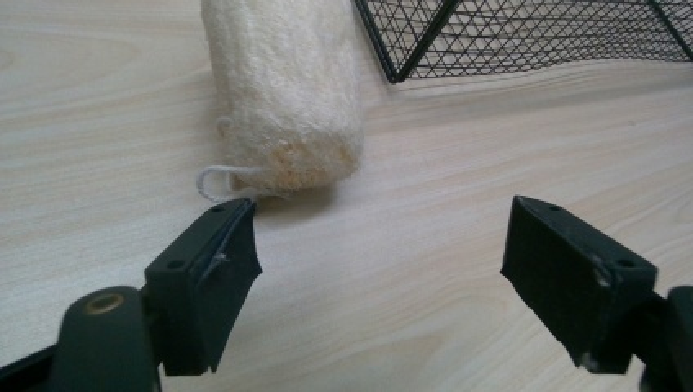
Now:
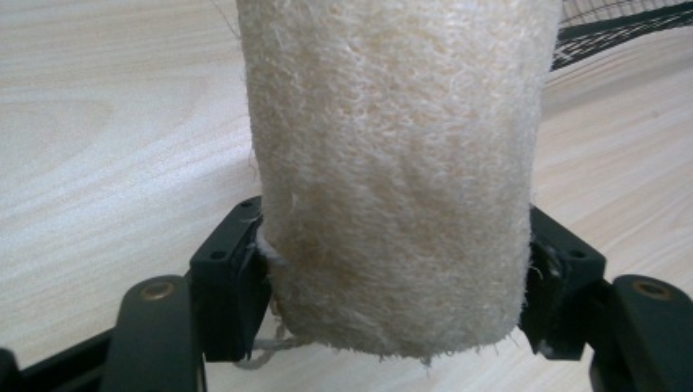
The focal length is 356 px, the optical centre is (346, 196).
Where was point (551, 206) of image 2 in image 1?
[546, 185]
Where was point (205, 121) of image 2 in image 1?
hidden
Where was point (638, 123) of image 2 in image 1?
[616, 127]
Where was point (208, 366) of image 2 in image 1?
hidden
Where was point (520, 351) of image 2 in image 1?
[534, 325]
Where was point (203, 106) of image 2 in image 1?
hidden
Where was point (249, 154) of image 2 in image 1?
hidden
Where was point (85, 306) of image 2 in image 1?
[75, 204]
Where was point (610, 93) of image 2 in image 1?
[585, 100]
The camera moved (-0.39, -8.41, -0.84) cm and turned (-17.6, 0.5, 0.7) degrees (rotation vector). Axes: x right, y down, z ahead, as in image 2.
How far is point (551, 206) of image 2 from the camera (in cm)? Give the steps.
Same point in image 1: (546, 185)
Lens distortion: small
Corrected for the turn = (546, 185) rotated by (17.6, -0.5, -0.7) degrees = (553, 69)
Shift in y = 69 - 206 = -137 px
Pixels from centre = 69 - 196 = -127 px
Depth = (focal length * move down - pixels from centre * move ahead) / shift = (356 * (-8.41) - (-127) * (-0.84)) / (-137) = (-2993.96 - 106.68) / (-137) = -3100.64 / (-137) = 22.6 cm
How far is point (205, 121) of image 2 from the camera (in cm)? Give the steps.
Same point in image 1: hidden, so can't triangulate
Depth ~ 16.6 cm
